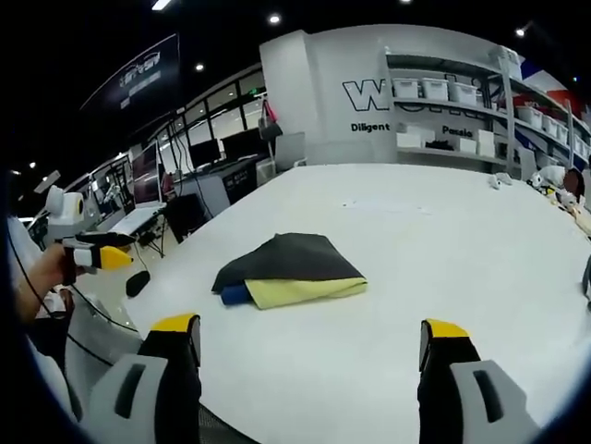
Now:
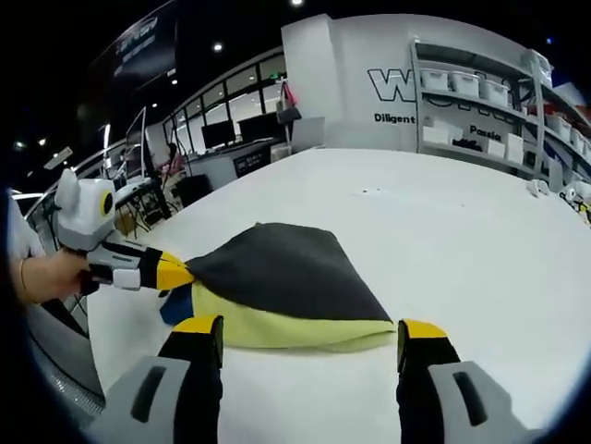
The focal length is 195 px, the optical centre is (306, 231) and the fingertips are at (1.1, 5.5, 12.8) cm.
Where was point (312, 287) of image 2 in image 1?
[319, 265]
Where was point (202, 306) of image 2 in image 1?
[256, 287]
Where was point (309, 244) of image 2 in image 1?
[313, 244]
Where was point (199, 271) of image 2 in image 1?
[250, 266]
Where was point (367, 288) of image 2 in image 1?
[349, 263]
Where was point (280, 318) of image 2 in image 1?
[305, 283]
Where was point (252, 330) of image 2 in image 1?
[291, 293]
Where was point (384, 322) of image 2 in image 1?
[360, 278]
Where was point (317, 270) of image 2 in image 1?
[319, 256]
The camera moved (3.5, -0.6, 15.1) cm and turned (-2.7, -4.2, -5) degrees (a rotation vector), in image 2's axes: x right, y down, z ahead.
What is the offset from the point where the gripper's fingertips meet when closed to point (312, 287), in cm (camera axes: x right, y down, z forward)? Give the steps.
In image 1: (319, 265)
Lens distortion: small
With the camera's turn undone = (319, 265) rotated by (2.7, 4.2, 5) degrees = (331, 257)
Disparity in y = 257 - 287 = -30 px
Pixels from centre = 257 - 231 = 26 px
Depth = (focal length * move down - pixels from centre * move ahead) / disparity = (195 * (-0.6) - 26 * 15.1) / (-30) = (-117 - 392.6) / (-30) = -509.6 / (-30) = 17.0 cm
Right of the camera = (x - centre x) * depth / focal length = (312 - 306) * 17.0 / 195 = 0.5 cm
Down from the camera = (y - centre y) * depth / focal length = (287 - 231) * 17.0 / 195 = 4.9 cm
Offset = (right, down, depth) - fingertips = (0.5, 4.9, 17.0) - (1.1, 5.5, 12.8) = (-0.6, -0.6, 4.2) cm
Between the fingers? no
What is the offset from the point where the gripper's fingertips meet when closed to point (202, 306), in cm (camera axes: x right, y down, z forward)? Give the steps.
In image 1: (256, 287)
Lens distortion: too large to triangulate
Estimated depth: about 16.1 cm
Right of the camera: about -10.2 cm
Down from the camera: about 7.3 cm
Offset = (right, down, depth) - fingertips = (-10.2, 7.3, 16.1) - (1.1, 5.5, 12.8) = (-11.3, 1.8, 3.3) cm
Between the fingers? no
